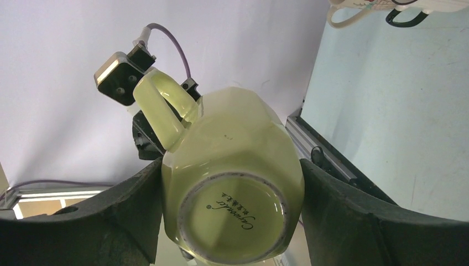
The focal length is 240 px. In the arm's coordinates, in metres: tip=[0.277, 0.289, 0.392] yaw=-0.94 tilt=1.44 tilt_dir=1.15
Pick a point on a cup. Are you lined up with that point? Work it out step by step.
Cup: pixel (233, 182)
Going straight down, the gripper lands: right of the image
Gap right in the image ≈ 0.055 m, ignoring height (the point only appears left of the landing spot because of the viewpoint)
Gap up in the image ≈ -0.011 m
Image right, in the arm's axes = (cos(yaw), sin(yaw)) = (cos(-0.94), sin(-0.94)) = (0.590, -0.808)
Image up, in the arm's axes = (-sin(yaw), cos(yaw)) = (0.808, 0.590)
Move = gap right × image right + gap up × image up = 0.055 × (0.590, -0.808) + (-0.011) × (0.808, 0.590) = (0.024, -0.051) m
Goal = tip + move = (0.277, 0.289) + (0.024, -0.051) = (0.301, 0.238) m
Distance to move = √(0.024² + (-0.051)²) = 0.056 m
Lined up (within 0.02 m)? 0.056 ≥ 0.02, so no
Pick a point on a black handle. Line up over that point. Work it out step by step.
Black handle: pixel (414, 22)
Going straight down, the gripper lands: right of the image
Gap right in the image ≈ -0.122 m
Gap up in the image ≈ 0.229 m
Image right, in the arm's axes = (cos(yaw), sin(yaw)) = (cos(-0.94), sin(-0.94)) = (0.590, -0.808)
Image up, in the arm's axes = (-sin(yaw), cos(yaw)) = (0.808, 0.590)
Move = gap right × image right + gap up × image up = -0.122 × (0.590, -0.808) + 0.229 × (0.808, 0.590) = (0.113, 0.234) m
Goal = tip + move = (0.277, 0.289) + (0.113, 0.234) = (0.390, 0.523) m
Distance to move = √(0.113² + 0.234²) = 0.260 m
Already lined up (within 0.02 m)? 0.260 ≥ 0.02, so no
